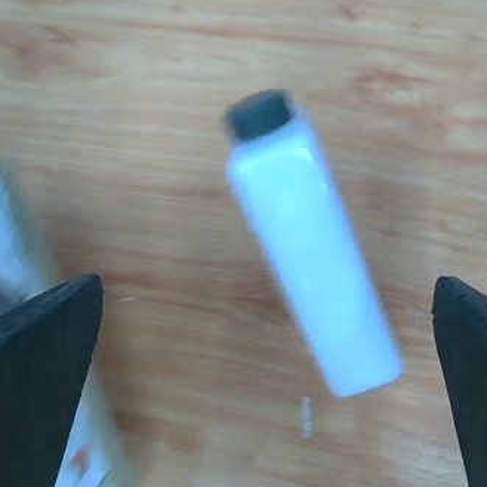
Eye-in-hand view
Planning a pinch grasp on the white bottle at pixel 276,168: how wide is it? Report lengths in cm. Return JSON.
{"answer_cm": 4.8}
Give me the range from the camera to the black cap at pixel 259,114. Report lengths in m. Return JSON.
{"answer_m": 0.292}
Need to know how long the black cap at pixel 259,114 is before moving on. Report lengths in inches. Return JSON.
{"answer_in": 1.3}
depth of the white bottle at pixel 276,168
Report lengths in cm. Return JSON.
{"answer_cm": 28.7}
